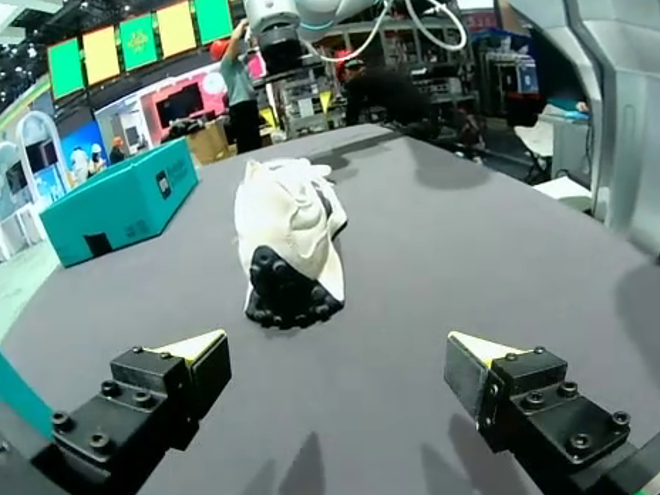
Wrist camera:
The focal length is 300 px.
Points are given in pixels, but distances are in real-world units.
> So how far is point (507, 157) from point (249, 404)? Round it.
3.2 m
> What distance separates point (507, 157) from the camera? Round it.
2.6 m
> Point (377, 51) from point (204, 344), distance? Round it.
2.9 m
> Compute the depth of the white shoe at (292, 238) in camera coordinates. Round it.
0.2 m
